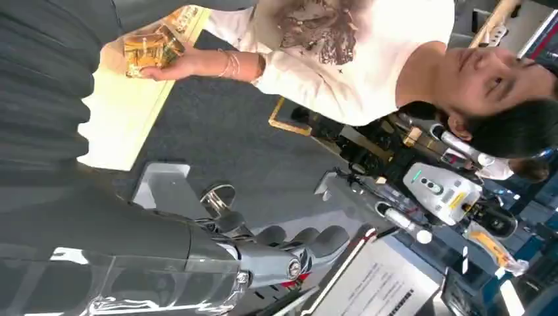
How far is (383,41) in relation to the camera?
2.138 ft

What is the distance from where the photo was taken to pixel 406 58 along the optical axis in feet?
2.145

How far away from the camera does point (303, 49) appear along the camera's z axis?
2.425 feet

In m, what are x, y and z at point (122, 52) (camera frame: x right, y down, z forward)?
(-0.270, -0.184, 0.484)

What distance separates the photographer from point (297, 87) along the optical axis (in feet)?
2.451

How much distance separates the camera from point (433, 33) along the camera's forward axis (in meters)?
0.639

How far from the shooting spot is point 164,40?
0.506 metres

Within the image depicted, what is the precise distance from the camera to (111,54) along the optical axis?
0.472 metres

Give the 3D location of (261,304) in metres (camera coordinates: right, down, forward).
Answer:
(-0.079, 0.641, 1.257)

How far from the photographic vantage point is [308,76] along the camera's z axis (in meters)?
0.738

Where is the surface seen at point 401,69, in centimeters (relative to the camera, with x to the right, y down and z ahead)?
(28.6, -21.2, 66.3)

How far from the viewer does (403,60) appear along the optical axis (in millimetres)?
656
